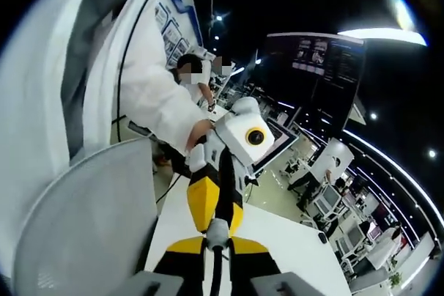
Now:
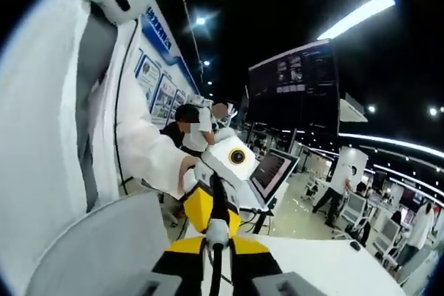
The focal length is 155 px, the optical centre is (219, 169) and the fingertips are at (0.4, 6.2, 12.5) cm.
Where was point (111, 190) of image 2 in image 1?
[101, 136]
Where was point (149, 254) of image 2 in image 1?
[135, 211]
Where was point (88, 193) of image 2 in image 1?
[70, 139]
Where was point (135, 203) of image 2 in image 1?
[127, 152]
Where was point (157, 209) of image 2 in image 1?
[148, 161]
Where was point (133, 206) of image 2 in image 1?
[125, 157]
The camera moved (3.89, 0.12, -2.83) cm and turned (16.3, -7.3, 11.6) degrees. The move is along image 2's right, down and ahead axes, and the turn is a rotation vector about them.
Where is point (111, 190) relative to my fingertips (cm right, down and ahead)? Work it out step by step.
Match in image 1: (101, 136)
Lens distortion: too large to triangulate
Depth ≈ 23.7 cm
Right of the camera ≈ -20.2 cm
Down from the camera ≈ 3.9 cm
Offset = (right, down, depth) − fingertips = (-20.2, 3.9, 23.7) − (0.4, 6.2, 12.5) = (-20.6, -2.3, 11.2) cm
Between the fingers? no
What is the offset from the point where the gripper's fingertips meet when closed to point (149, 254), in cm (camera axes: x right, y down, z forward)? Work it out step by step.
Match in image 1: (135, 211)
Lens distortion: too large to triangulate
Depth ≈ 28.2 cm
Right of the camera ≈ -15.8 cm
Down from the camera ≈ 19.1 cm
Offset = (right, down, depth) − fingertips = (-15.8, 19.1, 28.2) − (0.4, 6.2, 12.5) = (-16.2, 12.9, 15.7) cm
Between the fingers? no
